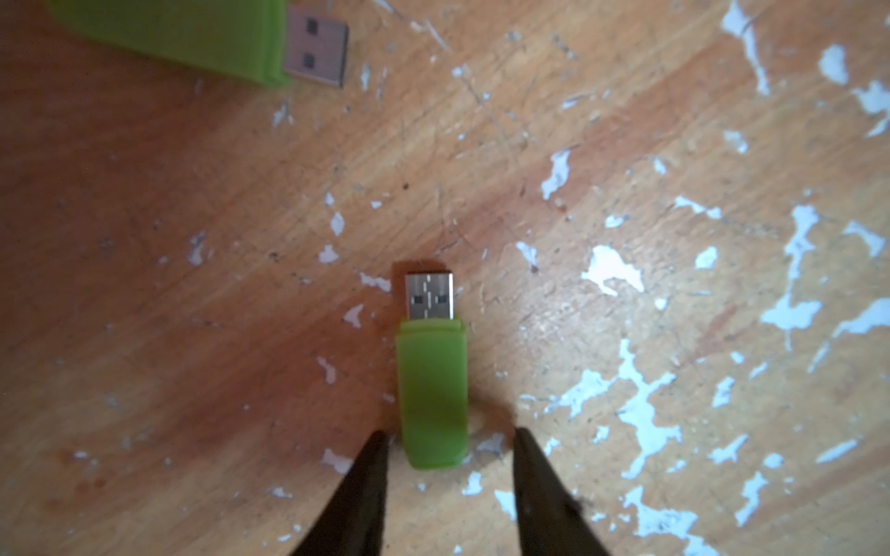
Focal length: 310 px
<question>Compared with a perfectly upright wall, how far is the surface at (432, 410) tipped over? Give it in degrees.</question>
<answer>89 degrees.</answer>
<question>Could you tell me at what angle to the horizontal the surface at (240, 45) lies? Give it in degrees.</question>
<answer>5 degrees.</answer>
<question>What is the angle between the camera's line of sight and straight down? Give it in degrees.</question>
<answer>17 degrees.</answer>
